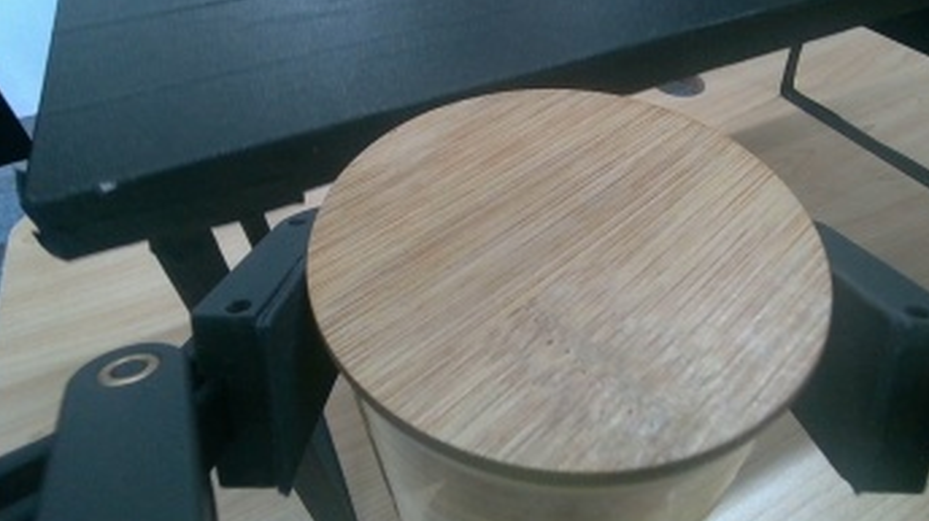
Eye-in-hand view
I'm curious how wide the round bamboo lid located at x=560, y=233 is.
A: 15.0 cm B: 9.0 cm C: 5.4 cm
C: 5.4 cm

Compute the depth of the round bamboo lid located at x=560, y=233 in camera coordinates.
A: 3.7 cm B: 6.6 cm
B: 6.6 cm

